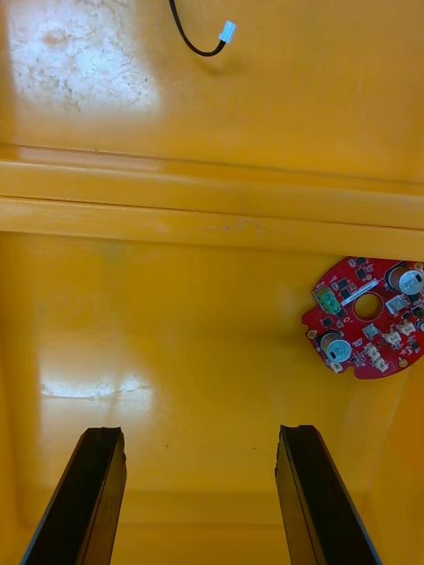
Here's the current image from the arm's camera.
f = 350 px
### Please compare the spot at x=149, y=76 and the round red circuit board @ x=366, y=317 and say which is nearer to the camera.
spot at x=149, y=76

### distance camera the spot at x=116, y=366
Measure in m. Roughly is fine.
0.25

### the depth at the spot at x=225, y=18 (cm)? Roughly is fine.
18

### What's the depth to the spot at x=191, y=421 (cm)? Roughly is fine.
27

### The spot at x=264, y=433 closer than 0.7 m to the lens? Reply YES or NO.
YES

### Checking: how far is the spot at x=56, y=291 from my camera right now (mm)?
229

